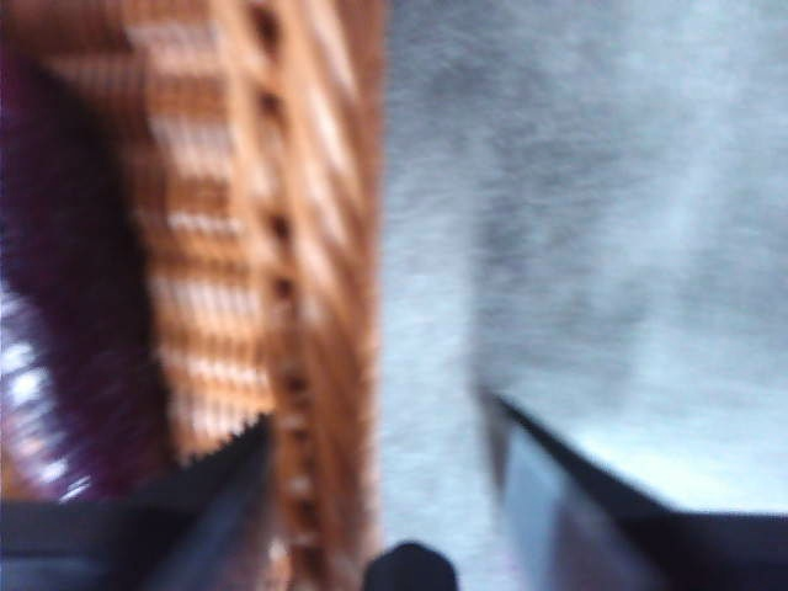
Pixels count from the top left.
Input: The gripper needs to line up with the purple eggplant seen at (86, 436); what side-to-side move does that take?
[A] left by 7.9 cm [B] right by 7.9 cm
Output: [A] left by 7.9 cm
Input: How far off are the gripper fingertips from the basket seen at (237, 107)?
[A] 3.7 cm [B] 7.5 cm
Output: [B] 7.5 cm
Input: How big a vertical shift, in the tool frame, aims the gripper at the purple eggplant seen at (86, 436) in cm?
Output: Down by 1.1 cm
